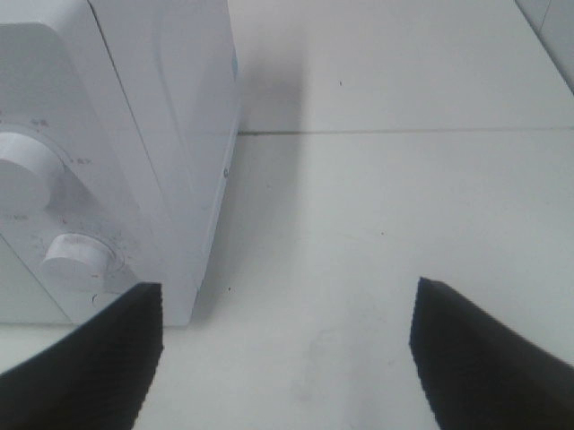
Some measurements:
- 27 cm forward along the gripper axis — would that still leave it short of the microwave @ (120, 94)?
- No
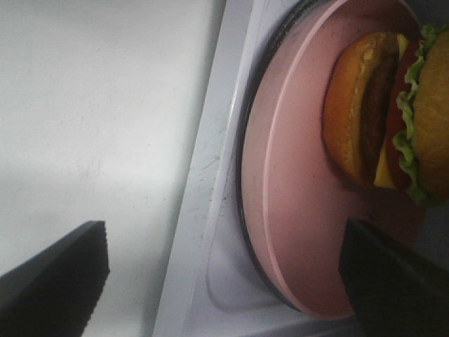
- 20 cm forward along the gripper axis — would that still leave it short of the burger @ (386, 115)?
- No
